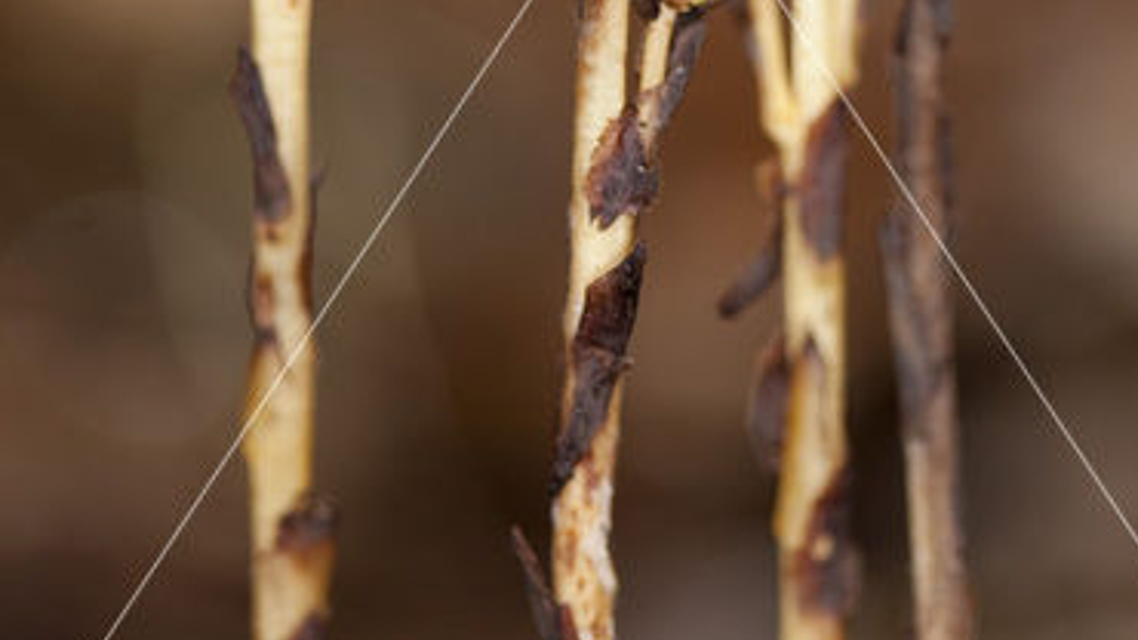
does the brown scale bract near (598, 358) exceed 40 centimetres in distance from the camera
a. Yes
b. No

b

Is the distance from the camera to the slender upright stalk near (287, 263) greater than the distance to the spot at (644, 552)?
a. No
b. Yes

a

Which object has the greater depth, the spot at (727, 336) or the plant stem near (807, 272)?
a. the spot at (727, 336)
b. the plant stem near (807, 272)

a

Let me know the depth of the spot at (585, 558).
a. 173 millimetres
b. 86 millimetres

a

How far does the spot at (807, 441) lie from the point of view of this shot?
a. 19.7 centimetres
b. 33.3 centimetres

a

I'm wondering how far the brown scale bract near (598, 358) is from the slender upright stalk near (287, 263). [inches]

0.9 inches

